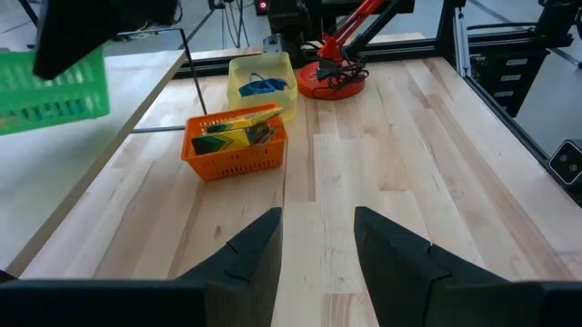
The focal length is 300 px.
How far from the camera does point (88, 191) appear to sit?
0.460m

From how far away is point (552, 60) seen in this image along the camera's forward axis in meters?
2.545

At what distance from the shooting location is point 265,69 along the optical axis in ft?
2.180

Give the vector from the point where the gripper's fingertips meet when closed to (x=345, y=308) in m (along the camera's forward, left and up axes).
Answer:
(0.185, -0.042, -0.124)

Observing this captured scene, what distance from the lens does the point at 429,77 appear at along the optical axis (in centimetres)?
63.6

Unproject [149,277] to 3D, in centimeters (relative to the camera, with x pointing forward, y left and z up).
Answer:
(34.0, 16.8, -13.0)

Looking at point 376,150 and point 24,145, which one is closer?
point 24,145

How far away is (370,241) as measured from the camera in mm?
90

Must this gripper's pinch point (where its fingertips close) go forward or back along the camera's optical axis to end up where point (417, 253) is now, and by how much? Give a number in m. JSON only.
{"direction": "back", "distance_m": 0.040}

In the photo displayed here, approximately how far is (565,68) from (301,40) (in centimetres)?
283.5

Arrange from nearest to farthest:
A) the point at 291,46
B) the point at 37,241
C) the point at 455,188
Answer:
the point at 37,241
the point at 455,188
the point at 291,46

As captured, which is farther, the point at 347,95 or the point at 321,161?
the point at 347,95

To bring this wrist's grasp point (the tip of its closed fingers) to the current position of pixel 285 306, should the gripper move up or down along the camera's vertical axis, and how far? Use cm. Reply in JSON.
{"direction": "down", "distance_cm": 12.6}

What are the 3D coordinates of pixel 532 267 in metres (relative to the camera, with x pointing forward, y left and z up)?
(0.307, -0.252, -0.107)

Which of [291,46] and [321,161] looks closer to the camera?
[321,161]

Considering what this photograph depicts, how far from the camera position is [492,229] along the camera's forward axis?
0.346 meters

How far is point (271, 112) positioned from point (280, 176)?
4.13 inches

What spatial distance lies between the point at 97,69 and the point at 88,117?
0.045m

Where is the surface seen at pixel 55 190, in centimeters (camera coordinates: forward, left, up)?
(24.8, 20.3, -2.1)

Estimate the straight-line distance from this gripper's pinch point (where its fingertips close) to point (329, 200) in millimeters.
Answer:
297

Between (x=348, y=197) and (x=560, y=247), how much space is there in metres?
0.238

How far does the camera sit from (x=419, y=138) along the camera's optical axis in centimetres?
48.5

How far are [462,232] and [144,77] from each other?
463 millimetres

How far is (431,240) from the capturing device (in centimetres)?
34.3

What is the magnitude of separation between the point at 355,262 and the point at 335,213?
2.88 inches

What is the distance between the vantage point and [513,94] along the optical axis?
766mm

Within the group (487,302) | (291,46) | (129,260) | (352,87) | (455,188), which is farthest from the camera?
(291,46)
